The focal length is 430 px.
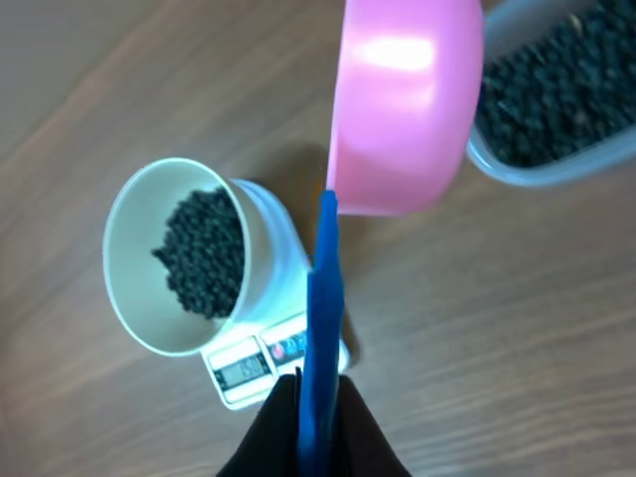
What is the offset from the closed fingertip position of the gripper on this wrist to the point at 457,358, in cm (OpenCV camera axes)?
(11.6, 6.5, 26.1)

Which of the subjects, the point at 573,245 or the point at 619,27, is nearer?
the point at 619,27

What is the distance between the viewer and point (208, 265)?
1.297 feet

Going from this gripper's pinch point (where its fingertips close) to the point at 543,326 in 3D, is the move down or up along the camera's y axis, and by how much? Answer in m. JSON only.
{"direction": "down", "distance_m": 0.033}

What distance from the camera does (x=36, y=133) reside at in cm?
62.9

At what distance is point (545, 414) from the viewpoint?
0.326m

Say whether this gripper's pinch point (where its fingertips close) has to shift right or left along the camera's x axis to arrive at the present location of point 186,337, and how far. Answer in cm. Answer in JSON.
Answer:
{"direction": "left", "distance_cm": 12.0}

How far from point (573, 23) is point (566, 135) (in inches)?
3.02

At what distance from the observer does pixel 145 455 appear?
52.1 centimetres

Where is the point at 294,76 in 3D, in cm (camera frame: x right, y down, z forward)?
(-2.3, -16.2, 42.9)

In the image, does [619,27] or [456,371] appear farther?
[456,371]

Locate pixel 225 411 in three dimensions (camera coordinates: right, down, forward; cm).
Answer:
(-10.0, 18.7, 46.4)

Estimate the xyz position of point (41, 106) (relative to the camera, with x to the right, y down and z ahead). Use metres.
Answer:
(-0.386, -0.184, 0.595)

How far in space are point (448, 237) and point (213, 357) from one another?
0.263m

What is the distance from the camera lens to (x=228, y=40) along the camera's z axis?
468mm

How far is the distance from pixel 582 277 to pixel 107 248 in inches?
15.79

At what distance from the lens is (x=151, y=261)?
432 millimetres

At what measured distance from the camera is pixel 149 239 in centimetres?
42.9

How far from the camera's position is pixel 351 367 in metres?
0.399

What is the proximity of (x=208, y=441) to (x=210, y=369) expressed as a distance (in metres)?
0.095

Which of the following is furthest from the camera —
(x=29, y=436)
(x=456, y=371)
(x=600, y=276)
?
(x=29, y=436)

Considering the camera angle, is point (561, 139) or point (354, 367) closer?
point (561, 139)

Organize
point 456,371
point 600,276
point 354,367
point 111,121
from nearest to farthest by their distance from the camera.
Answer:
point 600,276 → point 456,371 → point 354,367 → point 111,121

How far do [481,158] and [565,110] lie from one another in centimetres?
7.6

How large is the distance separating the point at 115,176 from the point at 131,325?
0.797 ft

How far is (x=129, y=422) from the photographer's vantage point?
53.4 cm

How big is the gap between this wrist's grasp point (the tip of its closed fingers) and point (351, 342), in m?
0.313
